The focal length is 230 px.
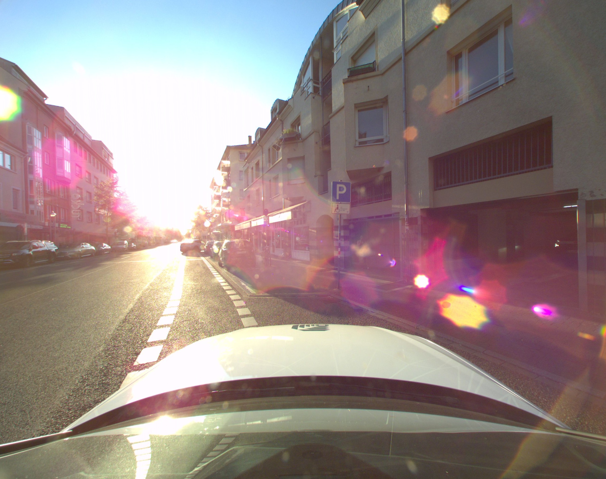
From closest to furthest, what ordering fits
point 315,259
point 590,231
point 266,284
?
point 590,231
point 266,284
point 315,259

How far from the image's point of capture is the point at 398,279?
7.73 meters

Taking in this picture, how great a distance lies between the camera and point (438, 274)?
765 centimetres

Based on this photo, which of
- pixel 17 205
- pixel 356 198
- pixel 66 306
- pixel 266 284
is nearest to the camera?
pixel 66 306

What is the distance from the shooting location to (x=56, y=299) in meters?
5.98

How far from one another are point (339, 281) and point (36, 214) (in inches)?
1238

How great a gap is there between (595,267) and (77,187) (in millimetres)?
46978

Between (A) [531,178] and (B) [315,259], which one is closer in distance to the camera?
(A) [531,178]

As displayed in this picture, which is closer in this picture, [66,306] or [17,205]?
[66,306]

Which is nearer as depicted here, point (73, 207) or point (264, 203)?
point (264, 203)

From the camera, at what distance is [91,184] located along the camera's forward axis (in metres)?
36.5

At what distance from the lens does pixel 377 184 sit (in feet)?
34.3

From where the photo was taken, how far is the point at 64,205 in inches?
1108

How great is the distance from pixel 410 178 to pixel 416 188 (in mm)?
431

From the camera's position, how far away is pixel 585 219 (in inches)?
164

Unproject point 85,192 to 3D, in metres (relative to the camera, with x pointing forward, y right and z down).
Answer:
(34.42, -33.59, -6.87)

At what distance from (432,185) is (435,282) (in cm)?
294

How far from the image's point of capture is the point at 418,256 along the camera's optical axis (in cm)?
719

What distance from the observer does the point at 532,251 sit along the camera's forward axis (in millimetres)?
11640

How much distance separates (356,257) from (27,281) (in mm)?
15424

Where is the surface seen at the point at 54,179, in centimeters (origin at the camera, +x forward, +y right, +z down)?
(2618, -2919, -672)

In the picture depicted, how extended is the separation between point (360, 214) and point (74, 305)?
9404 mm

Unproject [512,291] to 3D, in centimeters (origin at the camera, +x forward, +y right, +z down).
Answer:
(568, 515, 132)
